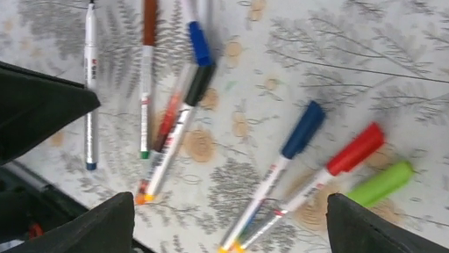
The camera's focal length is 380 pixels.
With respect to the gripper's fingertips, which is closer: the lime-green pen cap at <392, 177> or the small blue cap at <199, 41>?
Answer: lime-green pen cap
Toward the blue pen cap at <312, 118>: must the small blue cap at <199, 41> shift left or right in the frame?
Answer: right
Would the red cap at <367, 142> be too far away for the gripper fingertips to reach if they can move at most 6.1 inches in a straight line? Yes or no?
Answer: No
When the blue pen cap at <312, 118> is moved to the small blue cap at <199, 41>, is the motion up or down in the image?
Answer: up
